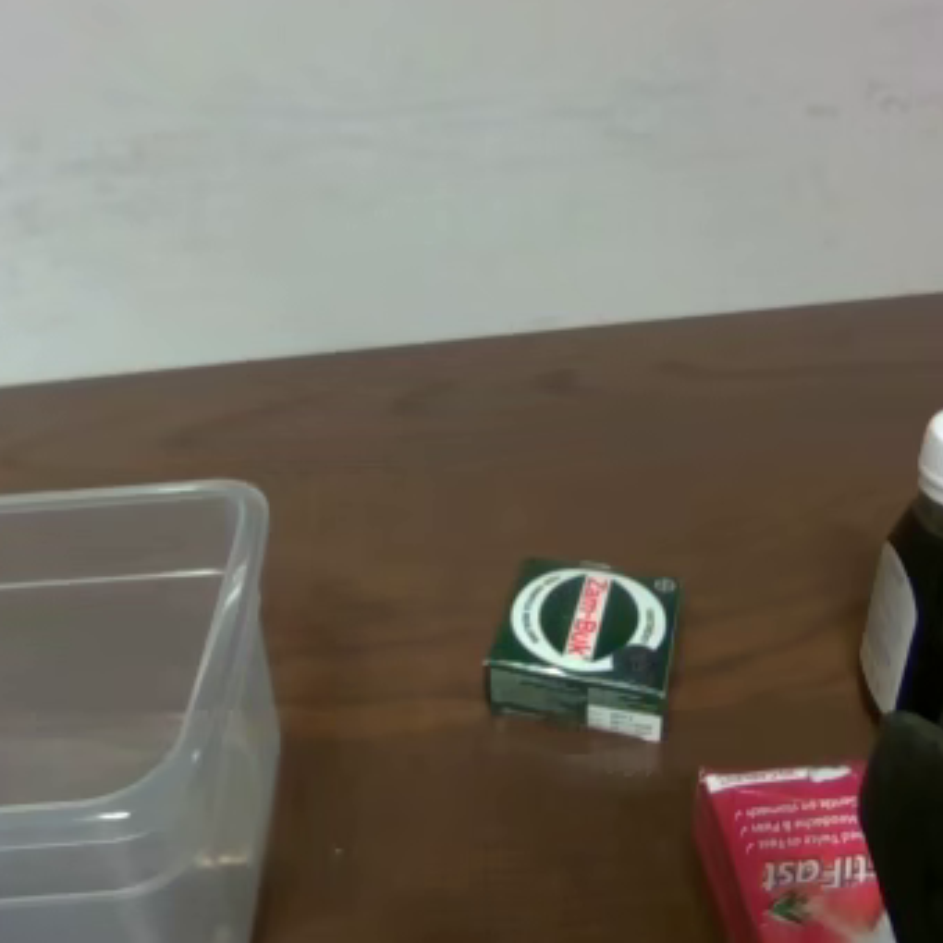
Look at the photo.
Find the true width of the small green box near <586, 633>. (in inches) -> 2.3 in
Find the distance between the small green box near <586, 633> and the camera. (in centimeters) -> 32.2 cm
